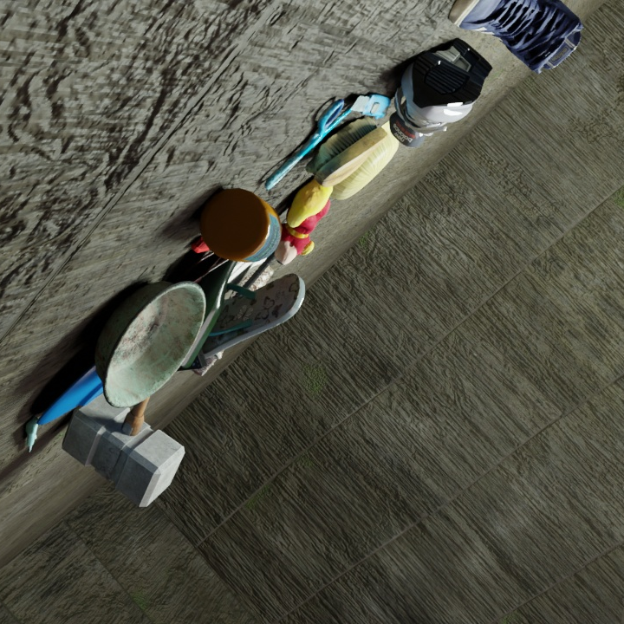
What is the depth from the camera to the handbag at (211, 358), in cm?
127.7
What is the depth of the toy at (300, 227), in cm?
111.8
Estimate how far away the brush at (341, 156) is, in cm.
95.2
